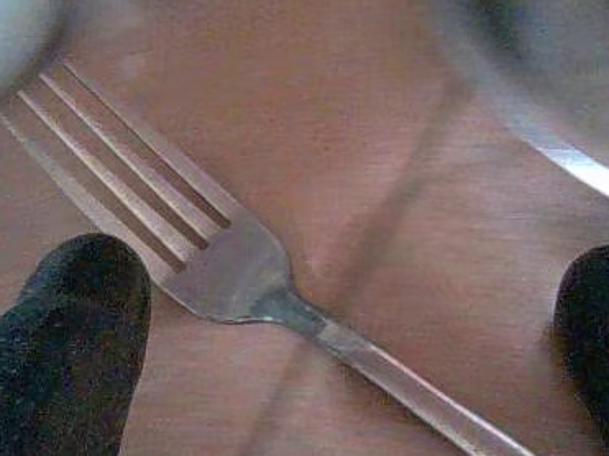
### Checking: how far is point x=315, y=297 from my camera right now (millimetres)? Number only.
117

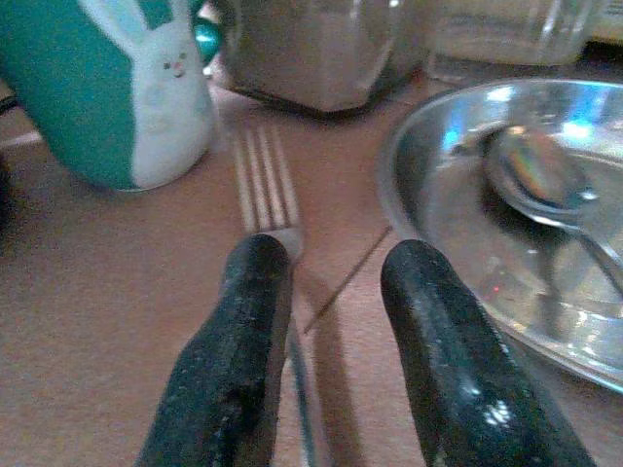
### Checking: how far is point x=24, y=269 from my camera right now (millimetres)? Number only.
151

